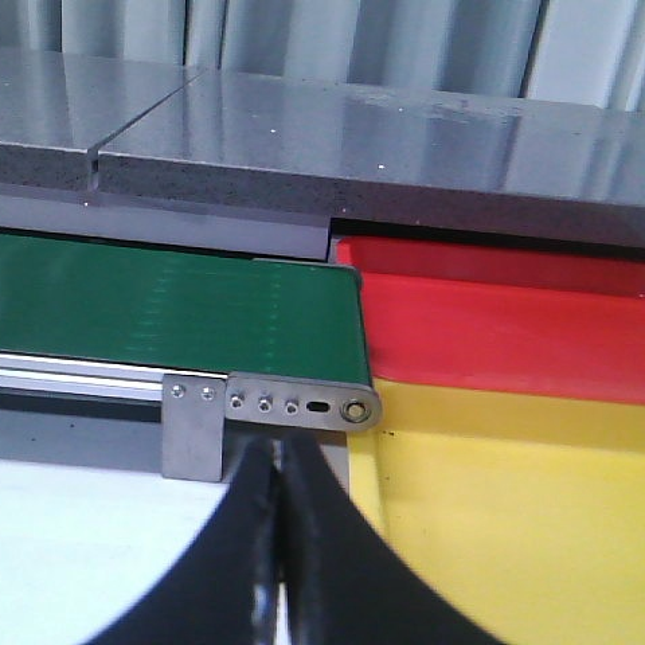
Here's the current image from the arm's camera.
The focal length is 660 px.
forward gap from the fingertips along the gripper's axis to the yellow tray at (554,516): 201 mm
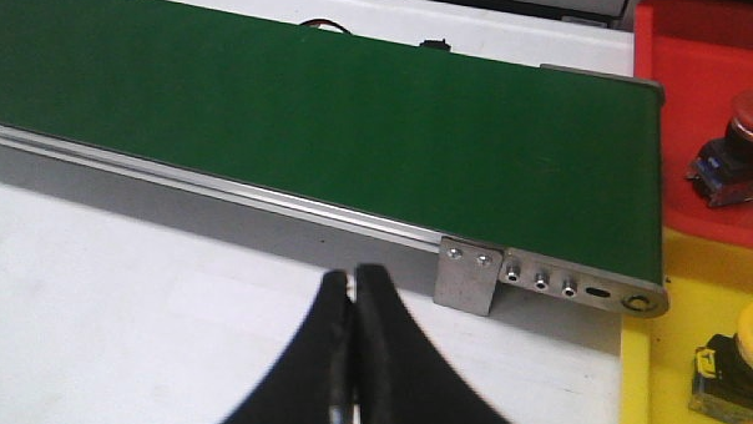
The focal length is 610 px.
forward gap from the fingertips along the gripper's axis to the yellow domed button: 143 mm
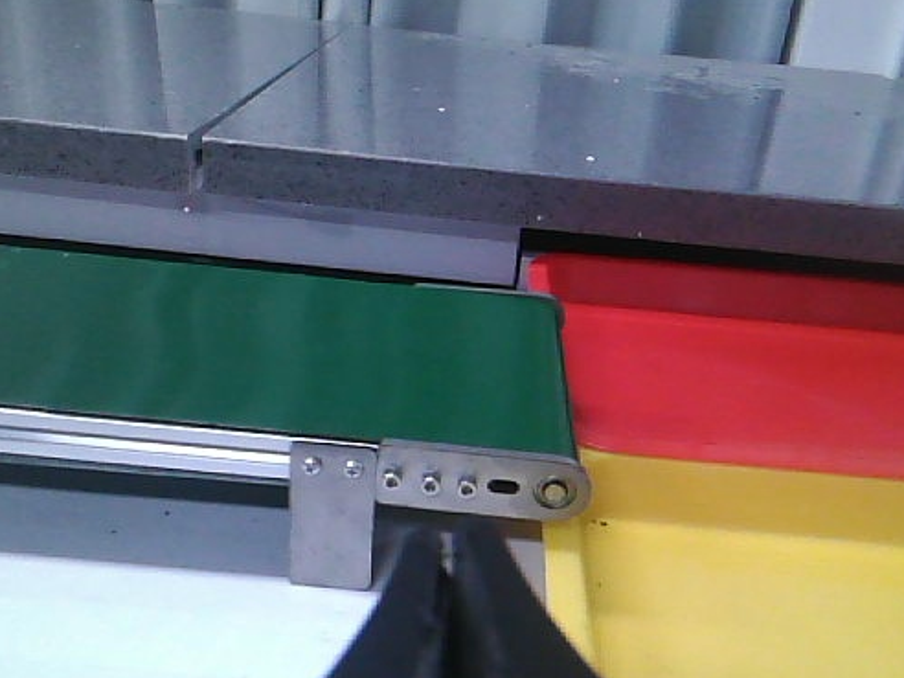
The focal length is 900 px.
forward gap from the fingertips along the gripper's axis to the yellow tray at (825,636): 201 mm
